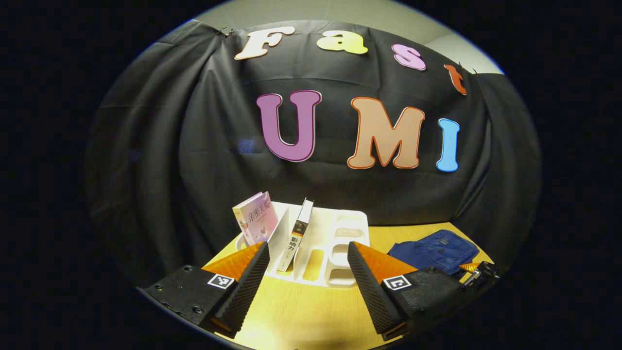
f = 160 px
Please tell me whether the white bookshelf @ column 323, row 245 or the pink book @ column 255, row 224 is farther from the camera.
The white bookshelf
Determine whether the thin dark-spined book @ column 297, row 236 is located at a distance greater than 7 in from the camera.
Yes
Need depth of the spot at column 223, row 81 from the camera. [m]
0.513 m
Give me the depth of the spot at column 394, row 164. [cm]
58.1 cm
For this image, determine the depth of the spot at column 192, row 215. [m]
0.573 m
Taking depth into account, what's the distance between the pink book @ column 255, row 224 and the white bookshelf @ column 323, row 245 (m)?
0.282 m
